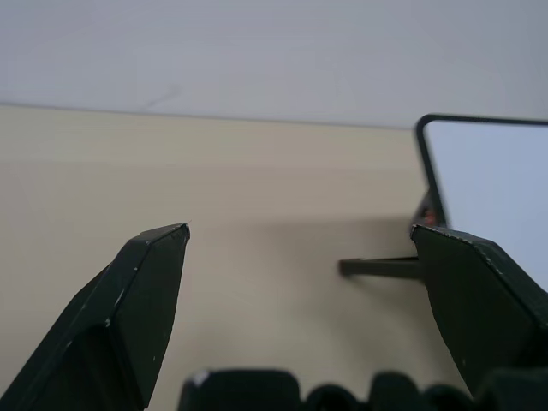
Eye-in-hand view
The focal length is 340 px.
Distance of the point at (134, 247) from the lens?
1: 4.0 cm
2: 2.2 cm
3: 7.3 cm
3
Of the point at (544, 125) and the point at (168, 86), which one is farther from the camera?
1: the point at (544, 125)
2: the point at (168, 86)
2
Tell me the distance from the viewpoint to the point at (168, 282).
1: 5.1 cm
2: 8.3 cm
2
